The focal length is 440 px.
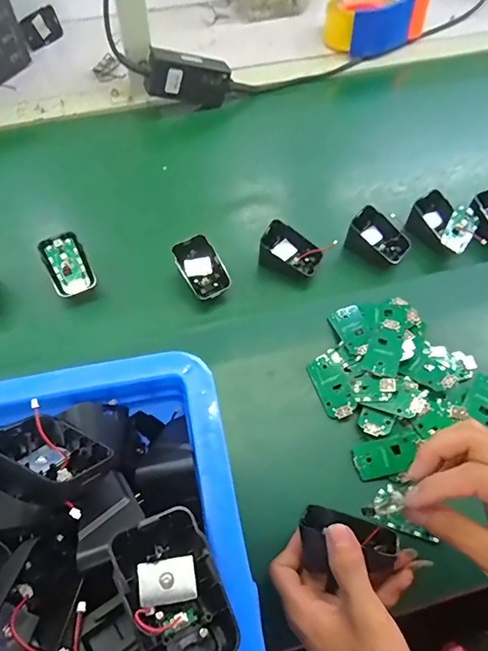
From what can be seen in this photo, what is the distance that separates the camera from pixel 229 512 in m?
0.231

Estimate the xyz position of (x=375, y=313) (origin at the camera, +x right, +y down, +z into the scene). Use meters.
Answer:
(0.134, -0.010, 0.459)

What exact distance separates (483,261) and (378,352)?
8.04 inches

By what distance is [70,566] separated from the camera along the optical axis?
213mm

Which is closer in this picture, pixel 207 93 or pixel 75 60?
pixel 207 93

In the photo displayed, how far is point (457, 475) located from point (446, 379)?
0.155 metres

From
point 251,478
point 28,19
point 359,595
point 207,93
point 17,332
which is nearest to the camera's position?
point 359,595

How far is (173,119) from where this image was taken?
706 mm

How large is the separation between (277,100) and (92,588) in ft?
2.420

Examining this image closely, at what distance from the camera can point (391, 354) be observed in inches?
16.69

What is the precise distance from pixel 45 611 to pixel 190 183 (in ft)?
2.228

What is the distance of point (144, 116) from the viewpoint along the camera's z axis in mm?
692

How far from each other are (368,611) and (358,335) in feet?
0.821

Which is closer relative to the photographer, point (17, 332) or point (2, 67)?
point (17, 332)

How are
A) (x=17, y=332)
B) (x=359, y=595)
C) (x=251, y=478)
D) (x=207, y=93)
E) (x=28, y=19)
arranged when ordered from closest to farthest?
(x=359, y=595), (x=251, y=478), (x=17, y=332), (x=207, y=93), (x=28, y=19)

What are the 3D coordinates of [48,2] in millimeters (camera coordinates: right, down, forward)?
(-335, -545, 783)

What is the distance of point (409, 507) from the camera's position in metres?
0.282

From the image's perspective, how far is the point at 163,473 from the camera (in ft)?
0.850

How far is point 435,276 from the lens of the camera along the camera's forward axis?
0.530 metres

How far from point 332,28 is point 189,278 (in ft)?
1.786

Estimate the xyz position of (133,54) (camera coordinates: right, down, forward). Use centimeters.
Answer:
(-15.0, -36.0, 61.7)

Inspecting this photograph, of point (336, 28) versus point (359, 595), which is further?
point (336, 28)

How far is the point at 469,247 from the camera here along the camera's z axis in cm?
53.1
